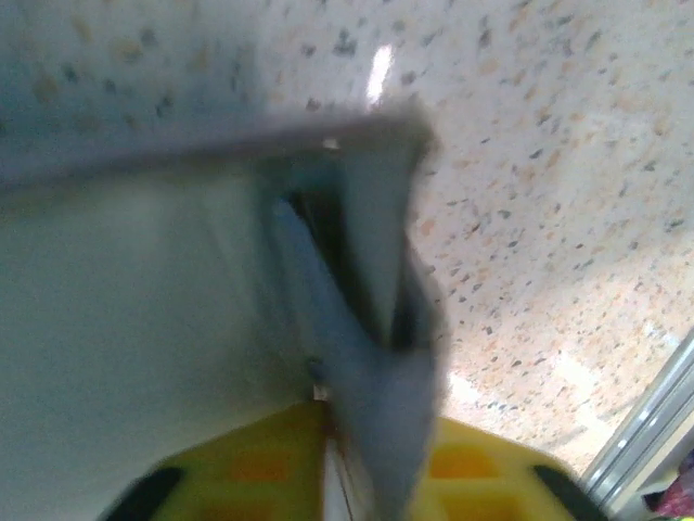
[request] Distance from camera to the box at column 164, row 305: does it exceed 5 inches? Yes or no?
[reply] no
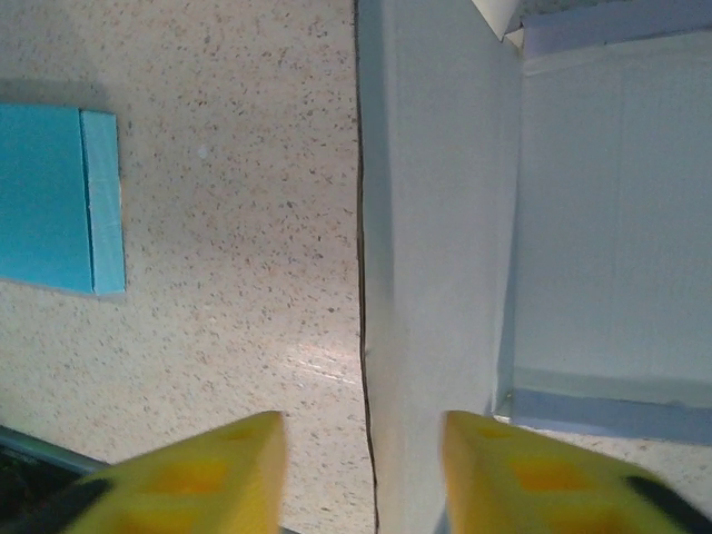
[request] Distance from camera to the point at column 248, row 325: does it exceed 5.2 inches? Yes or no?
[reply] yes
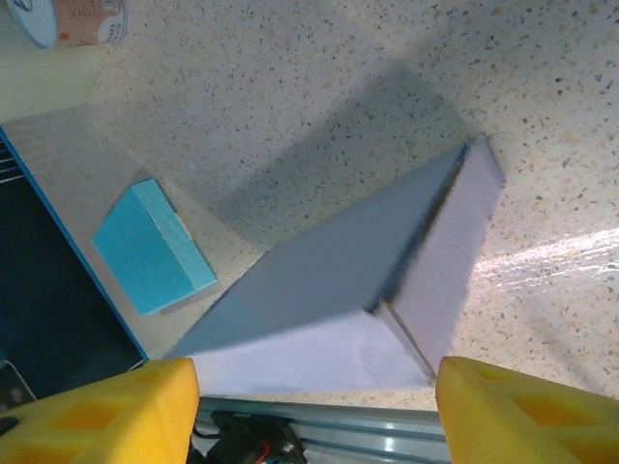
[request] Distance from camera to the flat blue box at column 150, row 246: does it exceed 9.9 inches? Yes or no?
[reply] yes
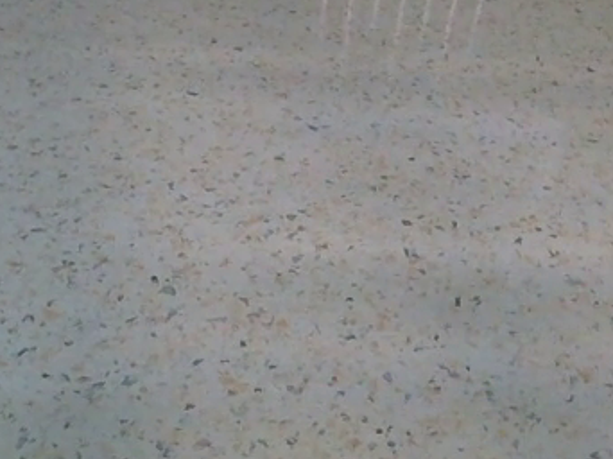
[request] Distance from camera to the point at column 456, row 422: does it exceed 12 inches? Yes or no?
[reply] no
